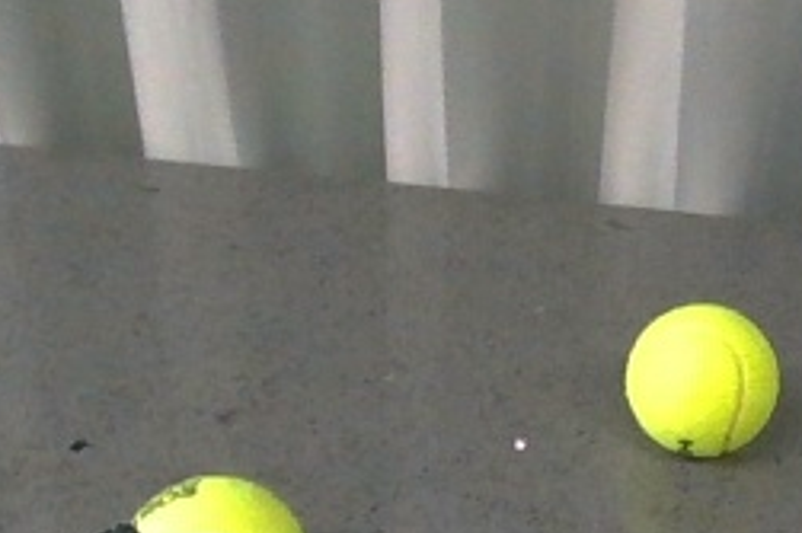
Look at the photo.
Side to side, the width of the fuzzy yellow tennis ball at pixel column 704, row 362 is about 6.6 cm.
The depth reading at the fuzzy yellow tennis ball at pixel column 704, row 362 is 53.7 cm.
